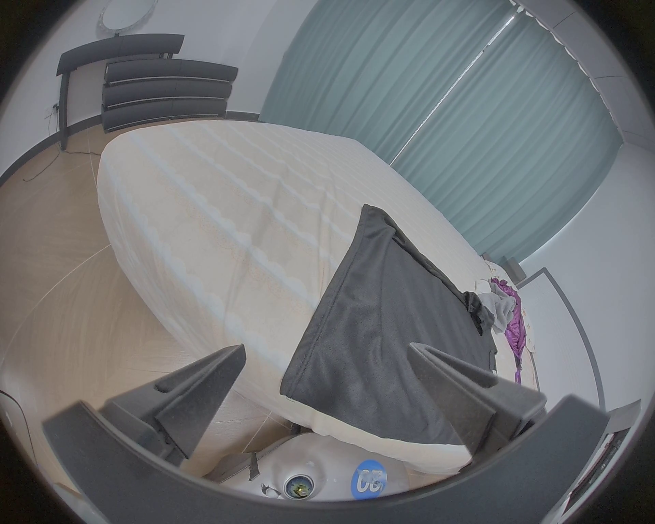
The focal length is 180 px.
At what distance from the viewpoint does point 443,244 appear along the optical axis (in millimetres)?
671

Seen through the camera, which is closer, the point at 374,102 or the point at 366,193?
the point at 366,193

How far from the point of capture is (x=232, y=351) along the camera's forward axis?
8.0 centimetres

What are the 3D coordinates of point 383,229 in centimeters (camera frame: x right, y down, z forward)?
(12.9, -7.4, 39.1)

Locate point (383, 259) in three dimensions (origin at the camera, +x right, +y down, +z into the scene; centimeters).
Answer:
(10.5, -0.4, 32.1)

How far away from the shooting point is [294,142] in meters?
0.505

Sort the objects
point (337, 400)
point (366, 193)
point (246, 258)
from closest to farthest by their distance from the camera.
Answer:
point (337, 400)
point (246, 258)
point (366, 193)

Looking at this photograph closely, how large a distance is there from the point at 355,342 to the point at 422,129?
177.2cm

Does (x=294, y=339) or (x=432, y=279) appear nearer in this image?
(x=294, y=339)

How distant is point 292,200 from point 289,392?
0.281 meters

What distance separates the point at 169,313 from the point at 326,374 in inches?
9.55

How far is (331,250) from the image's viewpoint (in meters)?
0.277

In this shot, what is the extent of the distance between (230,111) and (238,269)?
7.646ft

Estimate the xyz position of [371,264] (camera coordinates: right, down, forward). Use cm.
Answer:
(7.5, 0.4, 29.3)

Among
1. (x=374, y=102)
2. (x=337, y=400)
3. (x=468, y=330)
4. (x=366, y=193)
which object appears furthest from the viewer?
(x=374, y=102)

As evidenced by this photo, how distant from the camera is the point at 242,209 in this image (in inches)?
8.93

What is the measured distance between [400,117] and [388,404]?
6.118 ft

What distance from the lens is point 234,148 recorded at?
310 millimetres

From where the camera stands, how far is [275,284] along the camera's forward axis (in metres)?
0.195

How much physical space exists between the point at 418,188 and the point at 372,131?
0.676 metres

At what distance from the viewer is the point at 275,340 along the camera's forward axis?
16.4cm

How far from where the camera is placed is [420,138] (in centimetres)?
124.0
